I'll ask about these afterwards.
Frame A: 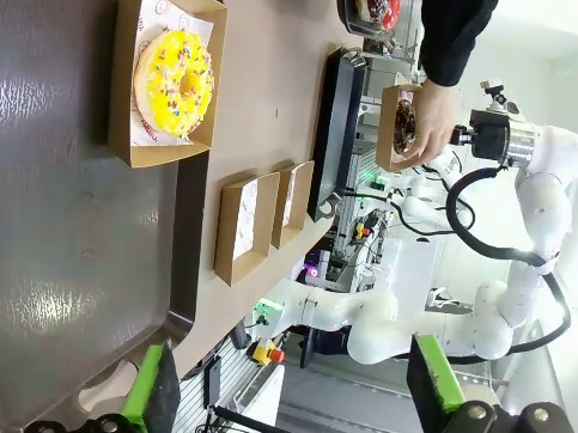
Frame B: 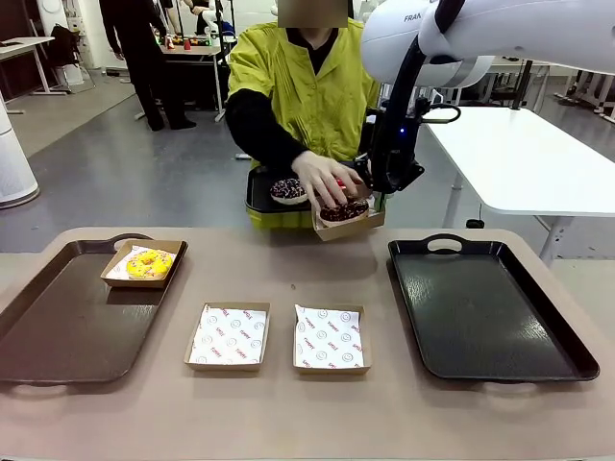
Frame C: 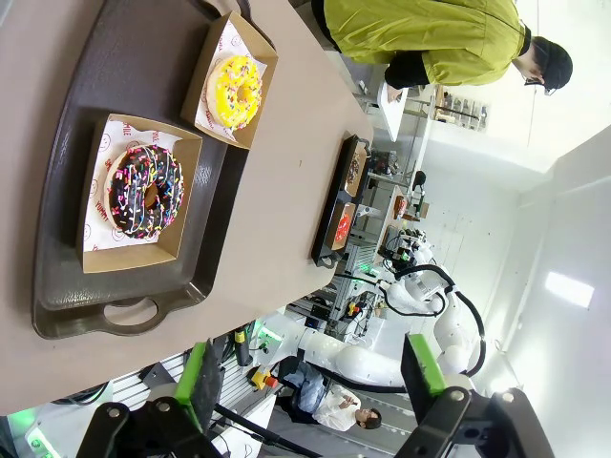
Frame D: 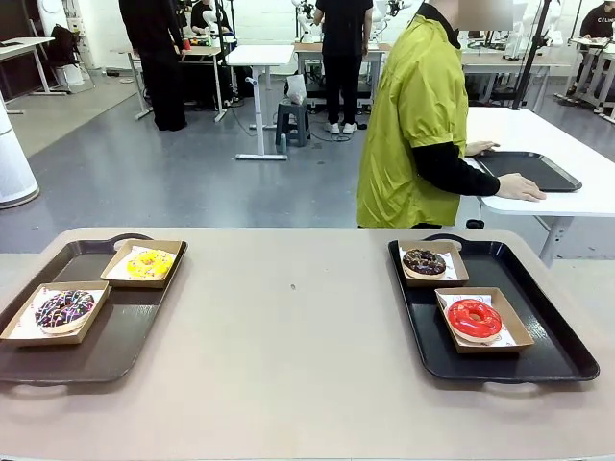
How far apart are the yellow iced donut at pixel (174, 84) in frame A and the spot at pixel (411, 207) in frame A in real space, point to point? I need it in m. It comes to 2.61 metres.
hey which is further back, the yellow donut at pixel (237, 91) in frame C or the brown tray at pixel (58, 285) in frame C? The farther one is the yellow donut.
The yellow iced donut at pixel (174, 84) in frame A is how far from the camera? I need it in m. Estimated at 0.33 metres.
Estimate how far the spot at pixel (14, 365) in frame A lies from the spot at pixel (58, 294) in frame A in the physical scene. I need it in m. They're about 0.07 metres apart.
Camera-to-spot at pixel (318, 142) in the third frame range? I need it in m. The depth is 0.76 metres.
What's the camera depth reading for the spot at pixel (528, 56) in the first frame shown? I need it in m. The spot at pixel (528, 56) in the first frame shown sits about 4.17 metres away.
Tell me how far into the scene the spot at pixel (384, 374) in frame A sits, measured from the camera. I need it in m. Roughly 4.24 metres from the viewpoint.
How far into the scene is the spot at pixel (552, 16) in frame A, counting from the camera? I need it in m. It's about 3.29 metres away.
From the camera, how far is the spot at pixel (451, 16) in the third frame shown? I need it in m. That's 0.70 metres.
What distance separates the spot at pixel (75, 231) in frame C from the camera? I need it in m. The camera is 0.28 metres from the spot at pixel (75, 231) in frame C.
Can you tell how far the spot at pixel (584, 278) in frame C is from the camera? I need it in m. Roughly 2.13 metres.
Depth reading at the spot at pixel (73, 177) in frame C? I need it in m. About 0.26 metres.
